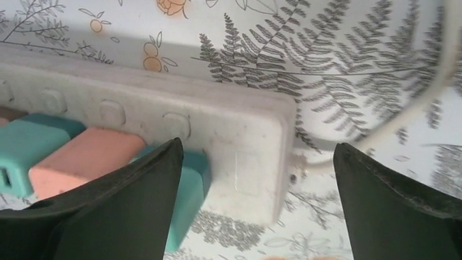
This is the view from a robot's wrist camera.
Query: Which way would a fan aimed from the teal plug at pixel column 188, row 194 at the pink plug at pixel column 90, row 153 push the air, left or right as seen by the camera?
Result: Left.
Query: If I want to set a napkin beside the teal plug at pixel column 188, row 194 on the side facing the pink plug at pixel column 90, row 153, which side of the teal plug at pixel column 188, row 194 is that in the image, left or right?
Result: Left.
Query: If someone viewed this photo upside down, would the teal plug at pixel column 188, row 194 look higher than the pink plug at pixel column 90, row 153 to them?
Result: Yes.
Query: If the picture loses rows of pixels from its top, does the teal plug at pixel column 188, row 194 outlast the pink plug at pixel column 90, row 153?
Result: Yes.
